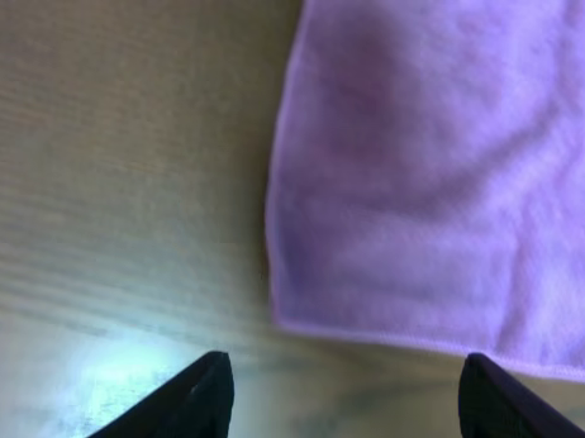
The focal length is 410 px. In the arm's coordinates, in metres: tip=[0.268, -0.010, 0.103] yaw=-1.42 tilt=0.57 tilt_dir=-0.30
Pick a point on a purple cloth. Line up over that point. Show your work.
Purple cloth: pixel (495, 200)
Spot straight below the gripper: (281, 309)
Gap right in the image ≈ 0.120 m
Gap up in the image ≈ 0.057 m
Image right, in the arm's axes = (cos(yaw), sin(yaw)) = (cos(-1.42), sin(-1.42)) = (0.150, -0.989)
Image up, in the arm's axes = (-sin(yaw), cos(yaw)) = (0.989, 0.150)
Move = gap right × image right + gap up × image up = 0.120 × (0.150, -0.989) + 0.057 × (0.989, 0.150) = (0.074, -0.110) m
Target = tip + move = (0.268, -0.010) + (0.074, -0.110) = (0.342, -0.120) m
Distance to move = √(0.074² + (-0.110)²) = 0.133 m
Lined up before the move (within 0.02 m)? 0.133 ≥ 0.02, so no
